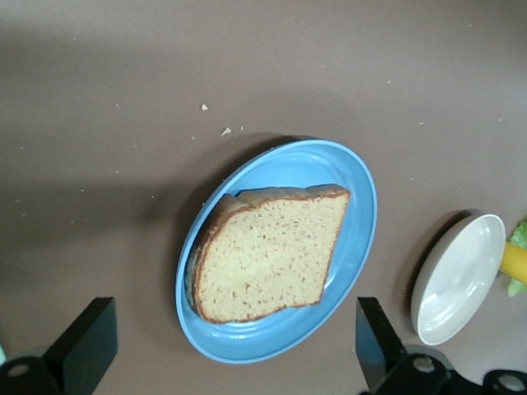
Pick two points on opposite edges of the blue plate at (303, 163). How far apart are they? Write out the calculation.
Real size ≈ 20.2 cm
Opposite edges: (196, 348), (353, 152)
Apparent size = √((353 - 196)² + (348 - 152)²) = 251 px
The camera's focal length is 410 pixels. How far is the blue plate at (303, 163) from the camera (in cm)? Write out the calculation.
Depth = focal length · real size / apparent size = 410 · 20.2 / 251 = 33.0 cm
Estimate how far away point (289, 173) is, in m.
0.336
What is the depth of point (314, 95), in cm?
33.3
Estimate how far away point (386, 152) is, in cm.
40.9
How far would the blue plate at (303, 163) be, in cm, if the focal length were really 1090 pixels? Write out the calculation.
Depth = focal length · real size / apparent size = 1090 · 20.2 / 251 = 87.7 cm
